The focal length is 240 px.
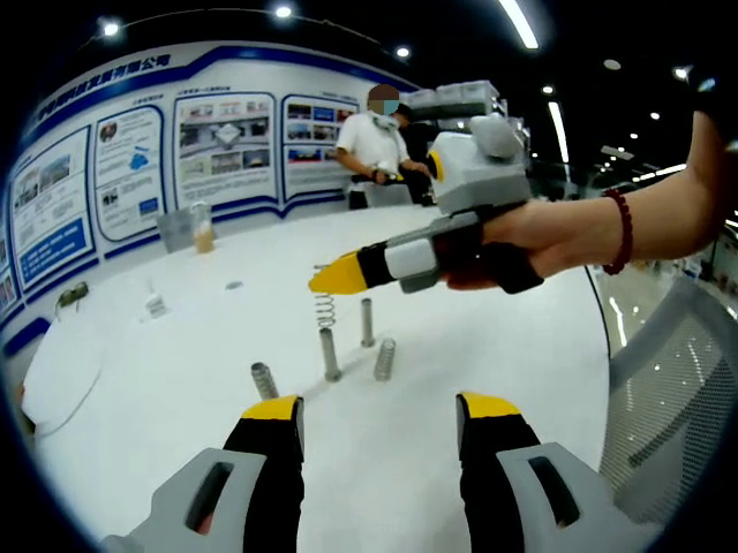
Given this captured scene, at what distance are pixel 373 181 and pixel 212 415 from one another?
1.486 metres

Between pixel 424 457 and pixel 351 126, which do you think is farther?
pixel 351 126

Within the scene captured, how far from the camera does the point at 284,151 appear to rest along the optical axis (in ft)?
6.396

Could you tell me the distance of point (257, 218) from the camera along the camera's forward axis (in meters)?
2.020

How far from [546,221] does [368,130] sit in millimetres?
1584

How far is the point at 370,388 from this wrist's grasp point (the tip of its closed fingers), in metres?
0.111

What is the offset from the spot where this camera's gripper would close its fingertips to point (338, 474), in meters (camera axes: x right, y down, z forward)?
(-0.030, 0.080, 0.020)

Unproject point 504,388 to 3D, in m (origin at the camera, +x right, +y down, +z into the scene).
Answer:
(0.129, 0.106, 0.202)

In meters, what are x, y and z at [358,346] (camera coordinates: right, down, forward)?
(-0.019, 0.075, 0.279)

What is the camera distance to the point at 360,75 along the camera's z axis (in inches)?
83.71

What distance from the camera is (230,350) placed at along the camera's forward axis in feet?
0.849

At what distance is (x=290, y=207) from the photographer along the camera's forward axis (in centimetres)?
222.4

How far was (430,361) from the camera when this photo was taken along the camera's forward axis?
0.826 ft

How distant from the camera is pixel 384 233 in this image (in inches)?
31.53

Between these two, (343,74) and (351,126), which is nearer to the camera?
(351,126)

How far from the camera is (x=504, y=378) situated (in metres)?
0.215

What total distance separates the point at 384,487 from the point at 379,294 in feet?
0.985

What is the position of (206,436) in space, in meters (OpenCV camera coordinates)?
(-0.149, 0.136, 0.146)

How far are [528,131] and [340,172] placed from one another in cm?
300.5

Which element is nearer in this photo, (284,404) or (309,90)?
(284,404)

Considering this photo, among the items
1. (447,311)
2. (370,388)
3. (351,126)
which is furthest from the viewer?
(351,126)

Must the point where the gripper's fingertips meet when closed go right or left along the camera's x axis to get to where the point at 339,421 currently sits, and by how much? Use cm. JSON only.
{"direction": "left", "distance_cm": 3.3}

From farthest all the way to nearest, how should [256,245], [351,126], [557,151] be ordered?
[557,151]
[351,126]
[256,245]

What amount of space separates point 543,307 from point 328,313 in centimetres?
35.3

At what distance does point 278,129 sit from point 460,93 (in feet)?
5.913

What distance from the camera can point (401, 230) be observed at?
0.841m

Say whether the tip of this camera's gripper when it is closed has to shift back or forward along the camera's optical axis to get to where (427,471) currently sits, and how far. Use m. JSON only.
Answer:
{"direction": "forward", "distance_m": 0.020}
